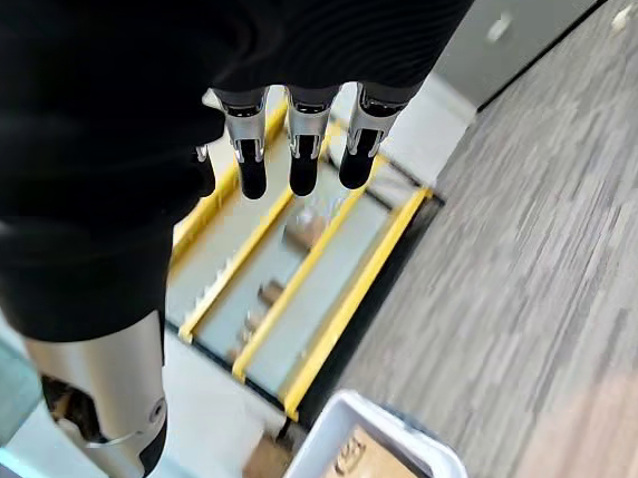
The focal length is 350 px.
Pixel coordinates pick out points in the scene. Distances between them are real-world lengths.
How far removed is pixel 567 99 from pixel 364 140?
1693 millimetres

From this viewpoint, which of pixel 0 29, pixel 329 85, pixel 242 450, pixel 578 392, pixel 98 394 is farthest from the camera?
pixel 242 450

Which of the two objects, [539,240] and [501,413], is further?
[539,240]

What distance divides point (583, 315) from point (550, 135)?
890 mm

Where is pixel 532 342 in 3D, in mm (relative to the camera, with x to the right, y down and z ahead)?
(478, 235, 832)

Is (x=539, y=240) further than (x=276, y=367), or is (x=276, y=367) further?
(x=276, y=367)

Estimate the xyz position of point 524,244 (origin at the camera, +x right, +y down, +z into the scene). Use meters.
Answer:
(0.601, 0.019, 1.095)

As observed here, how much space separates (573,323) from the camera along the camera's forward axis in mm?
774

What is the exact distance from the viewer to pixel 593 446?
1.902 feet

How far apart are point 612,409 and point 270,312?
1.367 meters

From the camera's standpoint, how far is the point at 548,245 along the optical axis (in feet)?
3.299

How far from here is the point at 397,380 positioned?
3.982ft

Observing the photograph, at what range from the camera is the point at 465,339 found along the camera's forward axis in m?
1.046

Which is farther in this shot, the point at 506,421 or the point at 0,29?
the point at 506,421

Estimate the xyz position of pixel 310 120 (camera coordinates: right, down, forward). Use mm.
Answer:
(-4, -48, 144)

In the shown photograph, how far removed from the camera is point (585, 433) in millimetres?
604

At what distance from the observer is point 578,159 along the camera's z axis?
1.141 meters

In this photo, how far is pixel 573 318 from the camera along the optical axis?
785 millimetres

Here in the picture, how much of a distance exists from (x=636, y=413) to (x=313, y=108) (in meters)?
0.714

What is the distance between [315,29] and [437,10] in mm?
23

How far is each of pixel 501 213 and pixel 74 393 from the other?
1.455 metres

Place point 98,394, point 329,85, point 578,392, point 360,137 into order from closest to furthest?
point 98,394 < point 329,85 < point 360,137 < point 578,392

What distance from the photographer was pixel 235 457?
178.4cm
